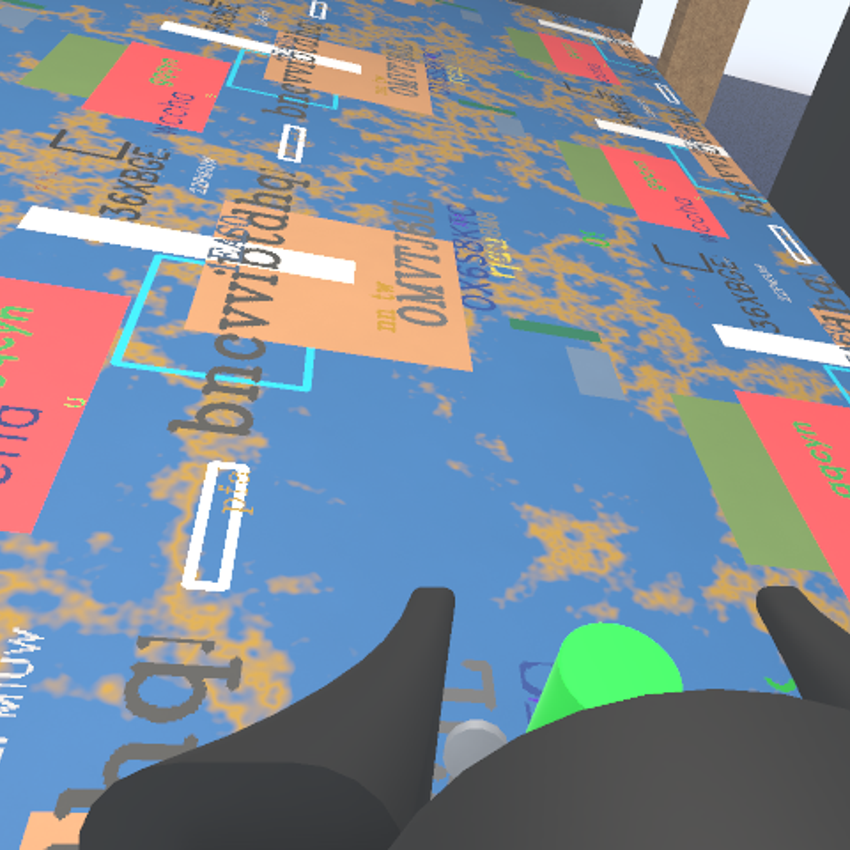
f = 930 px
**Question:** From the wrist cam's point of view, where is the surface at (107, 624) relative to the gripper's aim, horizontally and vertically?
**Answer:** 11.8 cm left / 4.5 cm down

**Question:** How far must I translate sideways so my jaws align with the surface at (200, 650)?
**Answer:** 9.5 cm left

**Question:** Would you say the surface at (399, 494) is less than 30 cm from the gripper's fingertips? (yes/no)
**Answer:** yes

**Question:** From what the wrist cam shows, up or down to be dead-on the surface at (200, 650)?
**Answer:** down

**Question:** What is the depth gap between the gripper fingertips and the surface at (107, 624), along the approach direction only?
**Answer:** approximately 8.6 cm

**Question:** Distance the end effector must still advance to draw level with the surface at (200, 650)?
**Answer:** approximately 8.5 cm

